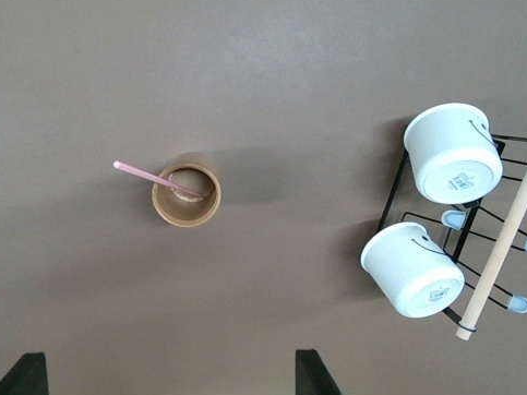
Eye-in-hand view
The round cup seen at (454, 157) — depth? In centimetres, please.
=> 45.2 cm
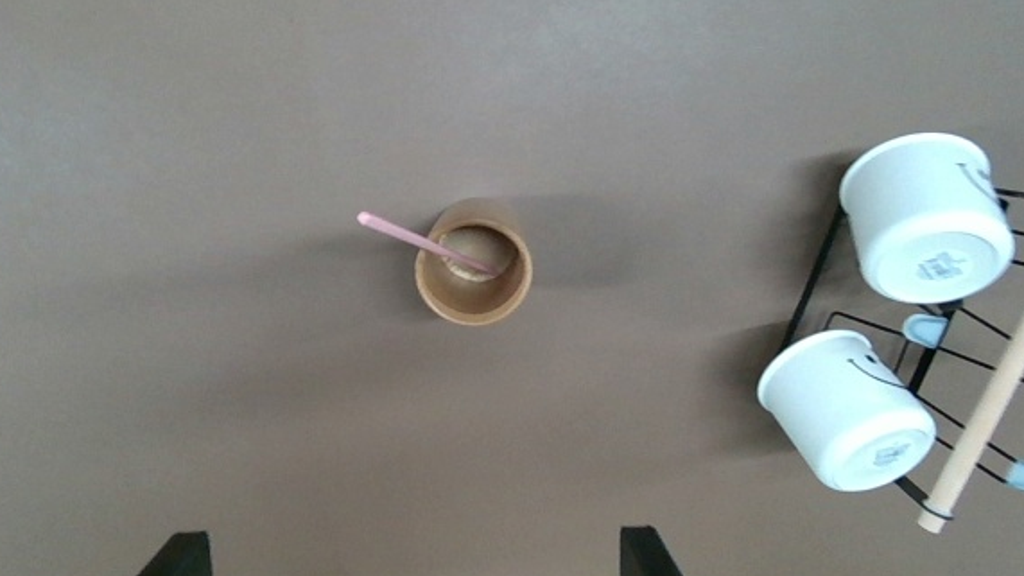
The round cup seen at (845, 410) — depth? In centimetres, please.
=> 47.8 cm
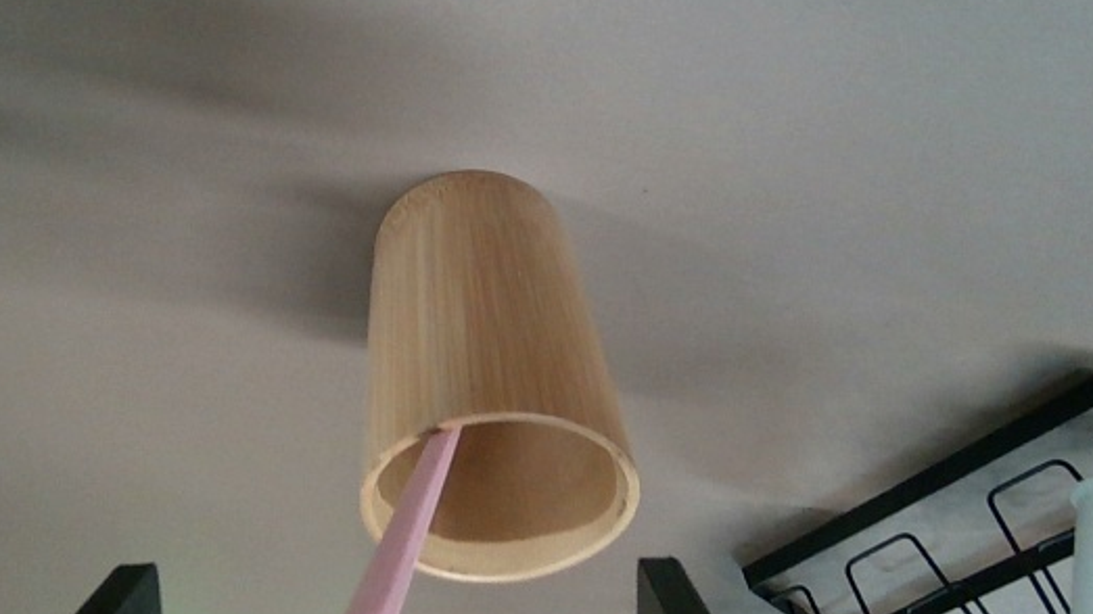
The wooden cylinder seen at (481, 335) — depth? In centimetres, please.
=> 23.9 cm
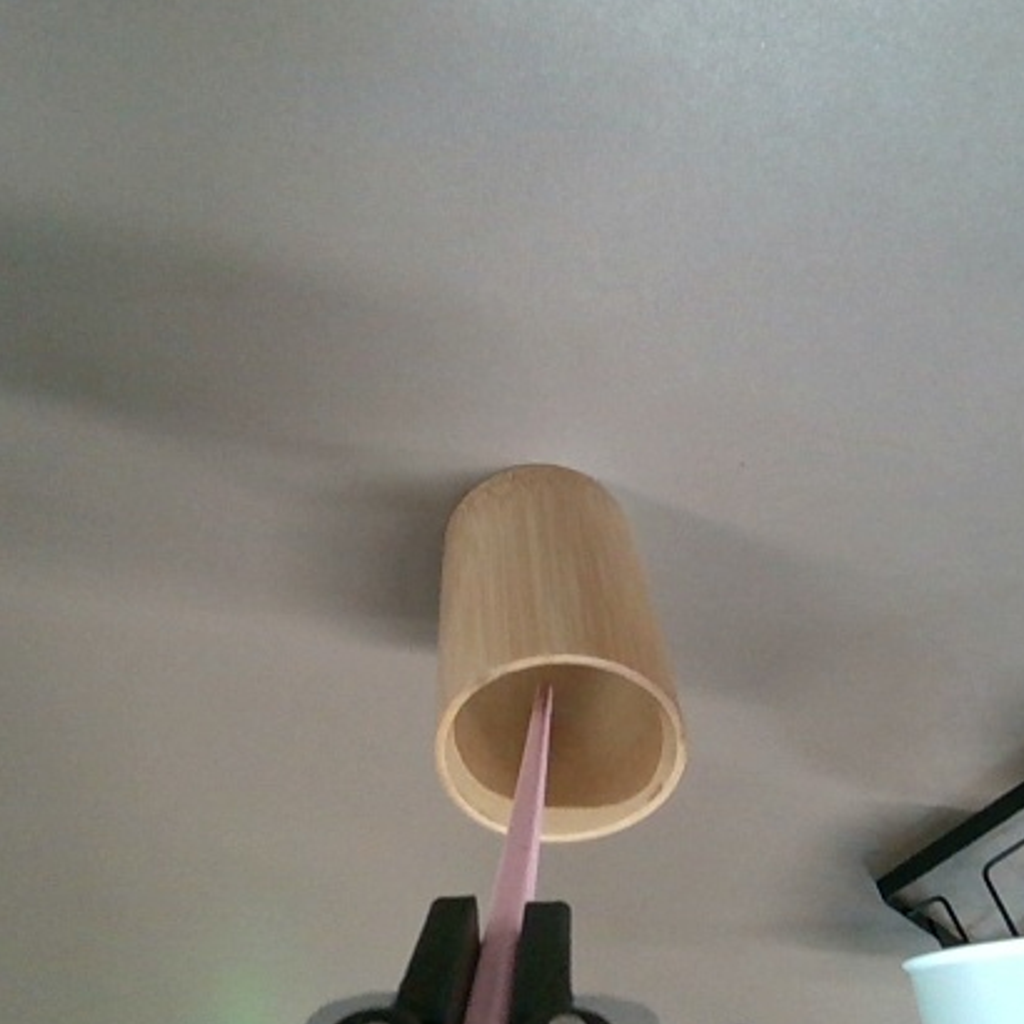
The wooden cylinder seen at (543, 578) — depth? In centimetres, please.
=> 31.8 cm
